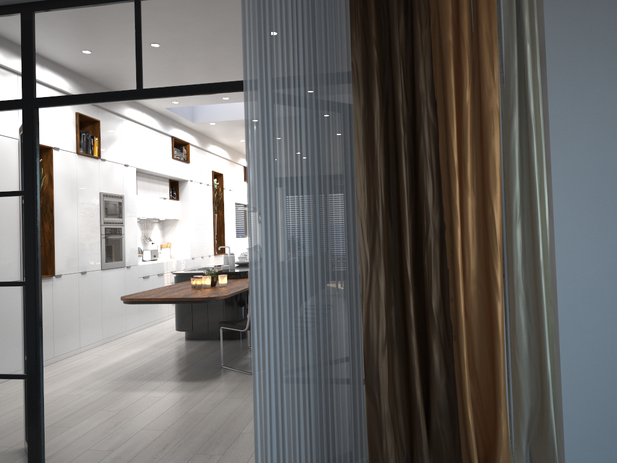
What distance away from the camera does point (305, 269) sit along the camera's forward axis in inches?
98.5

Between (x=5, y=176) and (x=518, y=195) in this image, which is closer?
(x=518, y=195)

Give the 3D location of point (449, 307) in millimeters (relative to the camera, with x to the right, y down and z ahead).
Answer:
(611, 389, 2321)

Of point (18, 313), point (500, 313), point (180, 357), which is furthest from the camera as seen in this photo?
point (180, 357)

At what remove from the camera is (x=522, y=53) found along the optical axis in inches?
91.9

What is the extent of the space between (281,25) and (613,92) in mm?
1519

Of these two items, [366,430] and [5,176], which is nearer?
[366,430]

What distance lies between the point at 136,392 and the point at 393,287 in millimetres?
3200

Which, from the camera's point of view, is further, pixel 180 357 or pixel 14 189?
pixel 180 357

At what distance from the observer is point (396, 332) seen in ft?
7.61

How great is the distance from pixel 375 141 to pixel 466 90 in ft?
1.50

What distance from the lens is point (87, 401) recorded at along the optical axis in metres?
4.44

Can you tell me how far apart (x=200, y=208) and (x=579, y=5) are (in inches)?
342

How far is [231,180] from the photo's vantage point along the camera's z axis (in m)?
12.4

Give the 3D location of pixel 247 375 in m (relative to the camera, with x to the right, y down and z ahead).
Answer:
(-0.58, 1.51, 5.10)

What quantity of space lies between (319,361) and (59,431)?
236cm

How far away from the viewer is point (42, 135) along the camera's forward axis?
584 centimetres

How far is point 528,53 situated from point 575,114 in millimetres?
344

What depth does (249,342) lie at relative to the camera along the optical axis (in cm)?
632

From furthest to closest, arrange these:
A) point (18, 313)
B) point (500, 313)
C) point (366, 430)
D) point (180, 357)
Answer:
point (180, 357), point (18, 313), point (366, 430), point (500, 313)

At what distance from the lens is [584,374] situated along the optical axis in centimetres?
231

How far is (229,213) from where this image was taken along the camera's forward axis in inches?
476

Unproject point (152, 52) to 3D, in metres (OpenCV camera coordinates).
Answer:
(-0.85, -0.90, 2.93)
